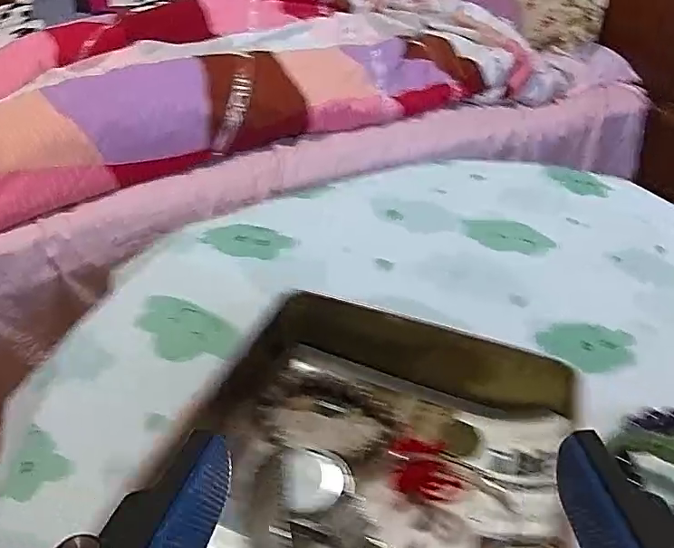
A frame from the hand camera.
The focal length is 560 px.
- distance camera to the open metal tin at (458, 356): 25.8 cm.
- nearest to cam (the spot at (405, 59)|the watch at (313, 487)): The watch at (313, 487).
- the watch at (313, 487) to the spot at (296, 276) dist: 15.7 cm.
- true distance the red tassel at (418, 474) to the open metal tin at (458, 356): 6.0 cm.
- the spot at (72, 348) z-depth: 28.3 cm.
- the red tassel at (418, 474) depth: 23.1 cm.
